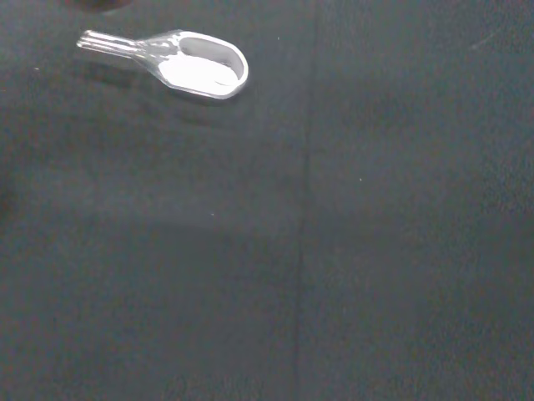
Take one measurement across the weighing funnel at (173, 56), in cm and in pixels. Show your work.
Actual size ≈ 11.1 cm
Edge pixels: (83, 31), (247, 78)
Apparent size = √((247 - 83)² + (78 - 31)²) = 171 px
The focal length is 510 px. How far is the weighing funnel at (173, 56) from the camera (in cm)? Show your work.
Depth = focal length × actual size / apparent size = 510 × 11.1 / 171 = 33.1 cm
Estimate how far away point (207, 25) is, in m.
0.35
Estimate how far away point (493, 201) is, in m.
0.32
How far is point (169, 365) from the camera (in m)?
0.26
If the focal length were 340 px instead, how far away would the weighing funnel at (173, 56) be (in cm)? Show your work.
Depth = focal length × actual size / apparent size = 340 × 11.1 / 171 = 22.1 cm
